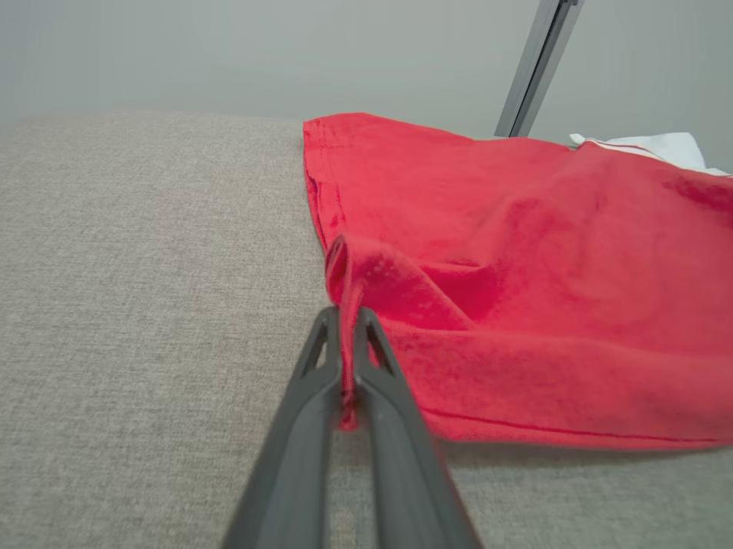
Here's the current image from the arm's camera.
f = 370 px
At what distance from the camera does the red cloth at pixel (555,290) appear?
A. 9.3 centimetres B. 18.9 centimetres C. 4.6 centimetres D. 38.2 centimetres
B. 18.9 centimetres
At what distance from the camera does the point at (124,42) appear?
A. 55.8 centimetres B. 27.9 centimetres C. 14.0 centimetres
A. 55.8 centimetres
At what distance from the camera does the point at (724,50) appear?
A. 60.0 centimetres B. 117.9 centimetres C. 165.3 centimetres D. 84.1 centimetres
A. 60.0 centimetres
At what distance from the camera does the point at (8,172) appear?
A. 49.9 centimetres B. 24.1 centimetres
B. 24.1 centimetres
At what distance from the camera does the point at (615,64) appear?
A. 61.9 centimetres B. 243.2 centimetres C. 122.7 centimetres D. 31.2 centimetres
A. 61.9 centimetres
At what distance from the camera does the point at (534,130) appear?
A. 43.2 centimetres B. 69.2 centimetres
B. 69.2 centimetres
